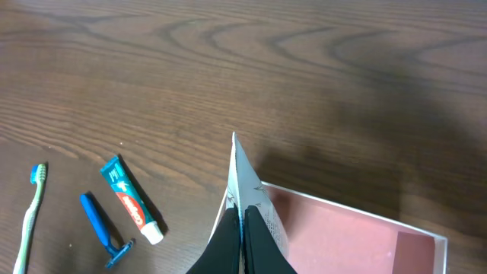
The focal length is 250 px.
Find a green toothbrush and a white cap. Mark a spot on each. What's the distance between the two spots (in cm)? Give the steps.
Green toothbrush: at (39, 170), depth ≈ 38.9 cm
White cap: at (149, 230), depth ≈ 31.6 cm
Gap across the image ≈ 21.4 cm
Depth gap = 38.9 − 31.6 = 7.3 cm
Distance = √(gap across the image² + depth gap²) = √(21.4² + 7.3²) = 22.6 cm
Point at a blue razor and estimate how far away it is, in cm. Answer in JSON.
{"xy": [117, 253], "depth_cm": 32.4}
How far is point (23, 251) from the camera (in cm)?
35.5
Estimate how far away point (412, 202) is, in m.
0.29
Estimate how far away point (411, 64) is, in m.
0.34
